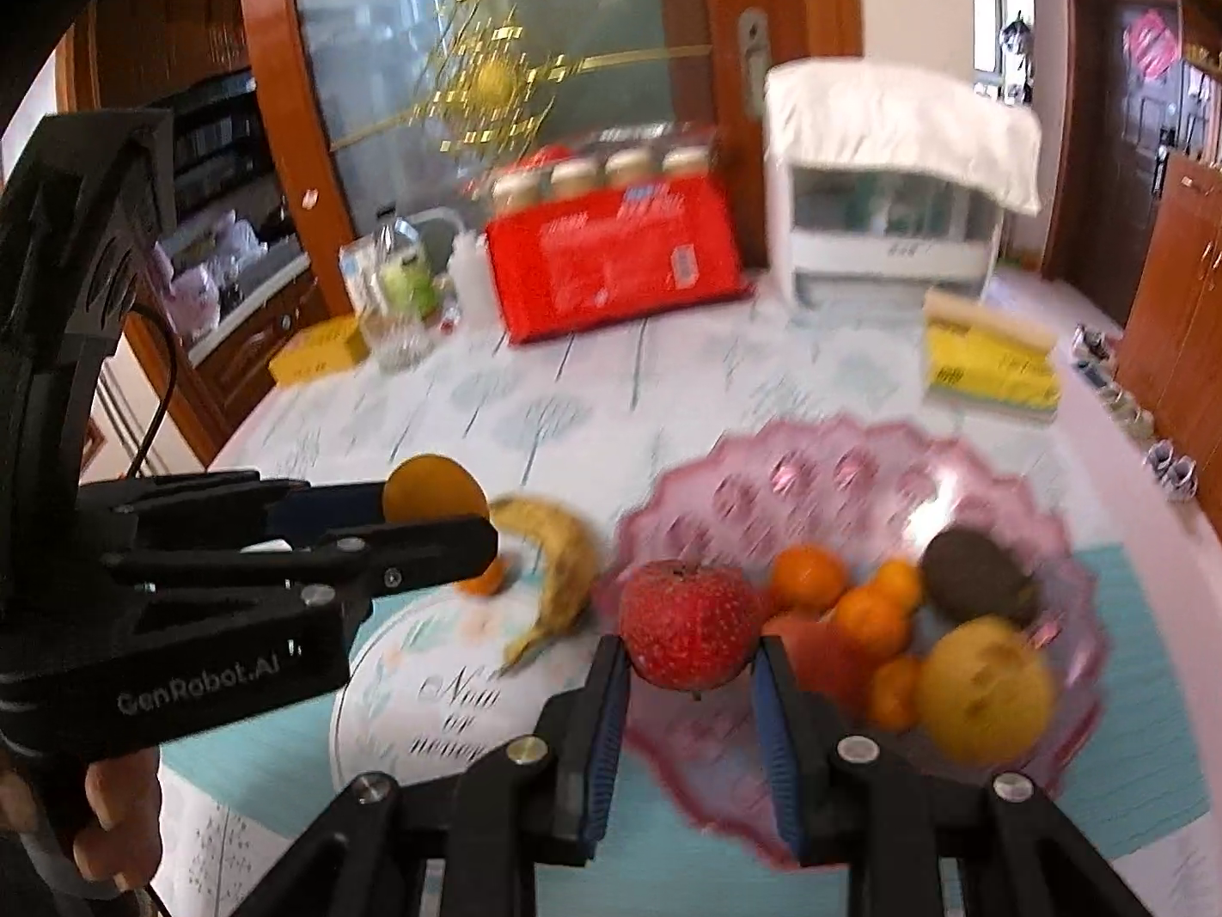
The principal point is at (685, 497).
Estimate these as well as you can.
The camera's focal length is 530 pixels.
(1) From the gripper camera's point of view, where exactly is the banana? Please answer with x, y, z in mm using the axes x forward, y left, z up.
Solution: (343, 86, -16)
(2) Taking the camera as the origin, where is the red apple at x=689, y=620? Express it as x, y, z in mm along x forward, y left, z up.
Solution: (108, 0, -23)
